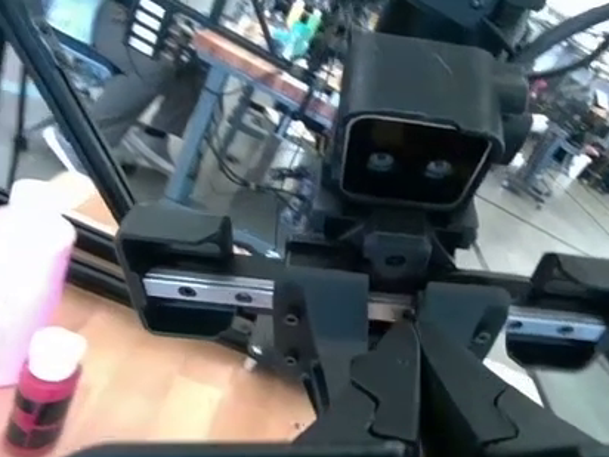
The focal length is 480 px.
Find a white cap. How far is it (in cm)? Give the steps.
Position in the image: (58, 346)
Endpoints: (44, 379), (65, 330)
Apparent size = sqrt((65 - 44)**2 + (379 - 330)**2) = 53 px
Actual size ~ 3.2 cm
Depth = focal length * actual size / apparent size = 480 * 3.2 / 53 = 29.0 cm
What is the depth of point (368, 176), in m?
0.164
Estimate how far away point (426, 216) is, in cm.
17.7
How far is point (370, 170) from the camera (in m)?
0.161
